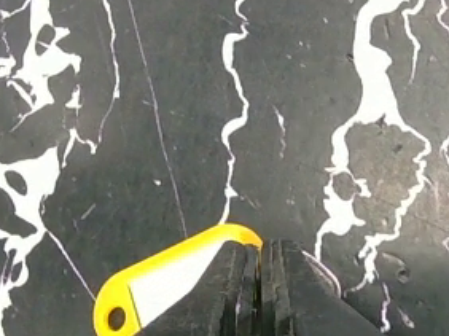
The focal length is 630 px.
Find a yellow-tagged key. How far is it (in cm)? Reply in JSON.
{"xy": [163, 284], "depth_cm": 15.8}
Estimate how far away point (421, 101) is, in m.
0.153
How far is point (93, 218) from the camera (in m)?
0.170
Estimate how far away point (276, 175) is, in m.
0.159
